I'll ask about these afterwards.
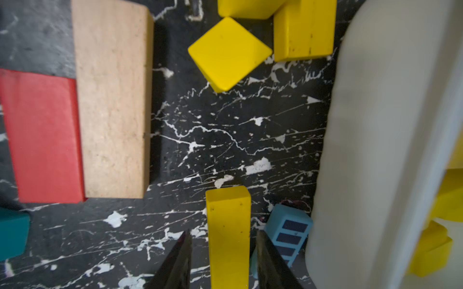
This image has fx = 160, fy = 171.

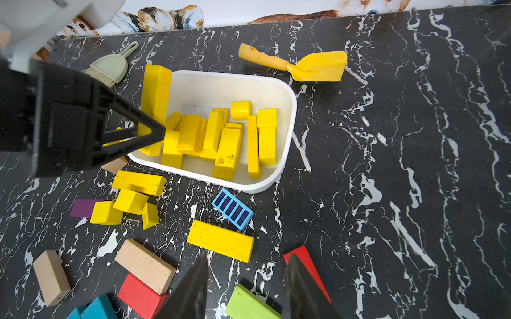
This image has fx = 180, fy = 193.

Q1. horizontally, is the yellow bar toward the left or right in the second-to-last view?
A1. right

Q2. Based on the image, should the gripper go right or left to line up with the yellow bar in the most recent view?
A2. left

